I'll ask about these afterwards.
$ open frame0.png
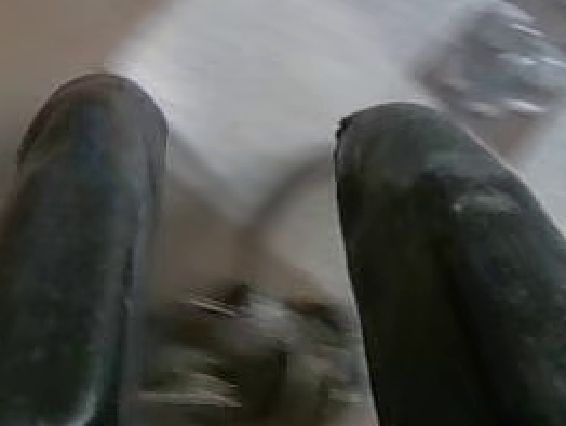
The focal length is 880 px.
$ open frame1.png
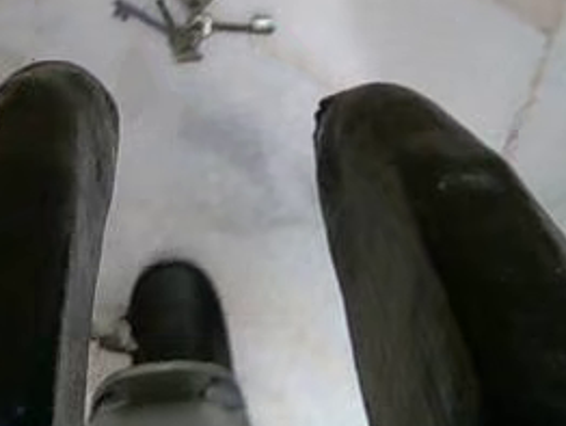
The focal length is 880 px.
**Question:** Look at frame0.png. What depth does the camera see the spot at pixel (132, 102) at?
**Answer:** 0.10 meters

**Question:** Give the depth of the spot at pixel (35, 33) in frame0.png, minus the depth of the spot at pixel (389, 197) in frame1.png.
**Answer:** 0.03 meters

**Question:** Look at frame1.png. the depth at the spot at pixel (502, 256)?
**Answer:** 0.07 meters

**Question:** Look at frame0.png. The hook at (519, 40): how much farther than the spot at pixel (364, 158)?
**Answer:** 0.05 meters

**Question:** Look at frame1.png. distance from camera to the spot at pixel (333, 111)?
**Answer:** 0.10 meters

